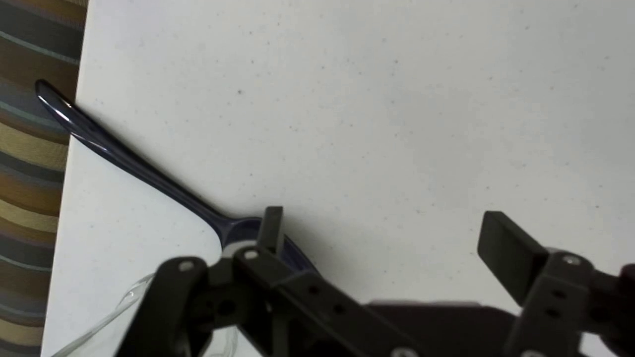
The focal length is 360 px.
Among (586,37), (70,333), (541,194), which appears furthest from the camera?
(70,333)

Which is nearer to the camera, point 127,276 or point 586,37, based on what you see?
point 586,37

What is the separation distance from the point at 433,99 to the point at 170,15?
0.507ft

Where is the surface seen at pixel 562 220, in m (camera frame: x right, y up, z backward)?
(0.132, -0.022, -0.197)

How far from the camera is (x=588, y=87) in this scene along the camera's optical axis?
17.7cm

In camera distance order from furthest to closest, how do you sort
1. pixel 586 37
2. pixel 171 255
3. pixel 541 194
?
pixel 171 255 → pixel 541 194 → pixel 586 37

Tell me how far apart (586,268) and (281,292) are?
95 mm

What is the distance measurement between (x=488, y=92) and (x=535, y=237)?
8.5cm

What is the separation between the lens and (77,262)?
270 millimetres

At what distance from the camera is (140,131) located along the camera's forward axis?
0.23 metres

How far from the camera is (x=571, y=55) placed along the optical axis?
0.17 meters

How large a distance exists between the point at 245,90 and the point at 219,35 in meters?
0.03

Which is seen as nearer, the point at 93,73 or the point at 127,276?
the point at 93,73

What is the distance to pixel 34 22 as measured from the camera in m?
0.27

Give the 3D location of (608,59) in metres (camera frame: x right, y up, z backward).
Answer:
(0.138, 0.057, -0.173)

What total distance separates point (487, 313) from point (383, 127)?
0.412 ft

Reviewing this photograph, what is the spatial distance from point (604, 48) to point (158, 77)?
236 millimetres

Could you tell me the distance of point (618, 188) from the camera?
18.7 centimetres

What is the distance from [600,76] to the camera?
0.17m

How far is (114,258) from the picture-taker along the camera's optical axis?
0.26 m

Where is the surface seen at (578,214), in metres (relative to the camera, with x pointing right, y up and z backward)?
(0.139, -0.018, -0.194)

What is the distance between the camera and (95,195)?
25.1 centimetres
